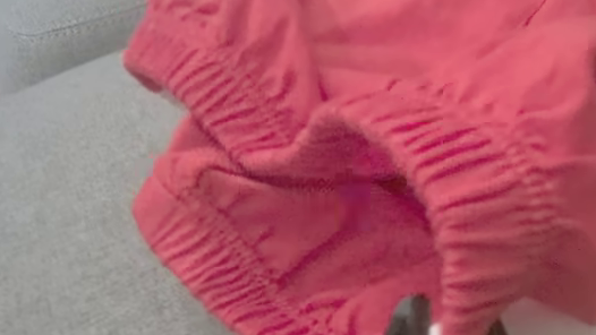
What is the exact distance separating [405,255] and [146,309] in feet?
0.245

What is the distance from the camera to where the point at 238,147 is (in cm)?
14.1

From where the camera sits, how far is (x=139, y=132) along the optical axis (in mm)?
243

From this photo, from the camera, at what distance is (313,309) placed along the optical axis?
0.436ft

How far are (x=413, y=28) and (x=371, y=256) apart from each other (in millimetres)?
90

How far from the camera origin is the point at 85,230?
0.200m

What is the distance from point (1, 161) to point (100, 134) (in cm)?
4.1

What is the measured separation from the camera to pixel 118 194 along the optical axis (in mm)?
211

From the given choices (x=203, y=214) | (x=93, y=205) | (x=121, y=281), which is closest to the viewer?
(x=203, y=214)

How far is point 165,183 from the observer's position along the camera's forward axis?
0.143 m

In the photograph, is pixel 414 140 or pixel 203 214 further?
pixel 203 214

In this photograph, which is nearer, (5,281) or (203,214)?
(203,214)

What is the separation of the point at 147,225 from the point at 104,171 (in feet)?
0.283

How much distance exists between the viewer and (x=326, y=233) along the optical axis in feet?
0.468

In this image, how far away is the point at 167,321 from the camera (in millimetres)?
157

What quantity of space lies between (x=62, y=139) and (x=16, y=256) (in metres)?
0.069

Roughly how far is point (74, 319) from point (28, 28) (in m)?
0.406

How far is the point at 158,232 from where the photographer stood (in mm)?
145

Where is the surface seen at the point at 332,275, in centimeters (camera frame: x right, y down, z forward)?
(0.8, 2.7, 13.8)

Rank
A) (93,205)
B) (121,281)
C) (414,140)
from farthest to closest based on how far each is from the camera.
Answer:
(93,205) → (121,281) → (414,140)

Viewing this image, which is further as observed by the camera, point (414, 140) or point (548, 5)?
point (548, 5)

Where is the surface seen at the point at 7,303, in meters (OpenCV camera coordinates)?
(-0.084, 0.041, 0.182)

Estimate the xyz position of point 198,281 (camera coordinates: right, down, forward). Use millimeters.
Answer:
(-23, 27, 138)
